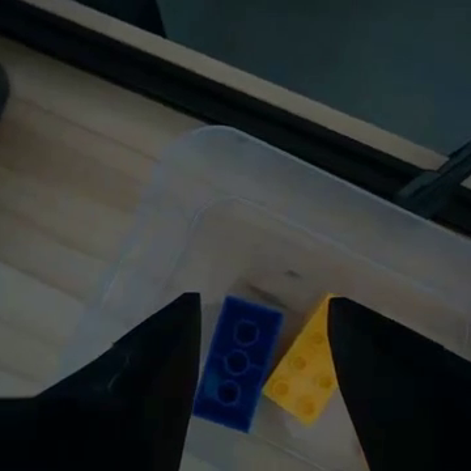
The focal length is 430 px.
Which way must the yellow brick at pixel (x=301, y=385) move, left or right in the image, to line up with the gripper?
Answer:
left
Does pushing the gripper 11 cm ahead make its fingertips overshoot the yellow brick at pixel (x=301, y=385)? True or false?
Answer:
true
